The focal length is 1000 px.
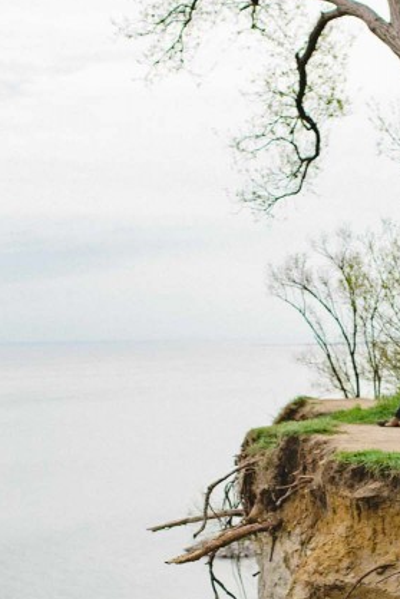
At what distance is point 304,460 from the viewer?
10.1 metres

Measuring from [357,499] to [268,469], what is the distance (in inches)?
81.9

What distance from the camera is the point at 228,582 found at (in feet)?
125

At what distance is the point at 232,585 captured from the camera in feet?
130

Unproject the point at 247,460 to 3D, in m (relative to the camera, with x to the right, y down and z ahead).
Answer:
(0.52, 1.80, 11.01)

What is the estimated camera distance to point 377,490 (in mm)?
8370

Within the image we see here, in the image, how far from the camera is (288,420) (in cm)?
1374

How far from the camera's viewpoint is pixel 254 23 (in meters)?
19.2

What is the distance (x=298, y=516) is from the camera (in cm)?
993

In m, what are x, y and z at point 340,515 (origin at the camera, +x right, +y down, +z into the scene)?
(1.28, 1.97, 8.92)

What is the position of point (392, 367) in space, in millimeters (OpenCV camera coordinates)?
(3996, 1401, 20514)

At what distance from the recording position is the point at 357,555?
8.51 metres

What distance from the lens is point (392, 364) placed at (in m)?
20.5
